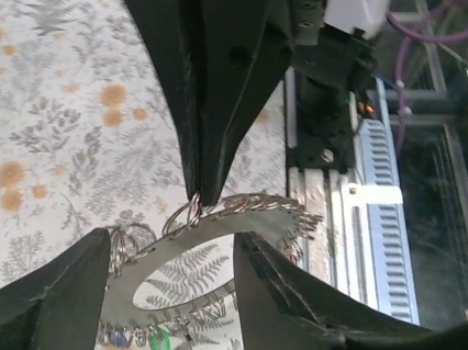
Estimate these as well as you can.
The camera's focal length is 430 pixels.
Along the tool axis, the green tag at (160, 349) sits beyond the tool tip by 0.078 metres.
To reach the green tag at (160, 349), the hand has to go left.
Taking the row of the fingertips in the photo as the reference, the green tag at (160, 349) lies below it.
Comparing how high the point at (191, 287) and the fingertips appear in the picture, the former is lower.
